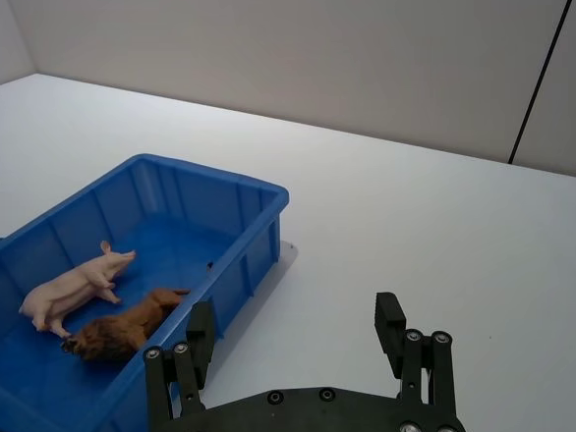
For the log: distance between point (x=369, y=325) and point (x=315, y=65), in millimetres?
377 millimetres
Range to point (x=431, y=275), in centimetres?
34.8 centimetres
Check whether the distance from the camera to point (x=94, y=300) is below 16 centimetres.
nope
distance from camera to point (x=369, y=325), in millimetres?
310 millimetres
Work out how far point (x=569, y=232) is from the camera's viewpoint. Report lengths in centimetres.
38.5 centimetres
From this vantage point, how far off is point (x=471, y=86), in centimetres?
46.5 centimetres
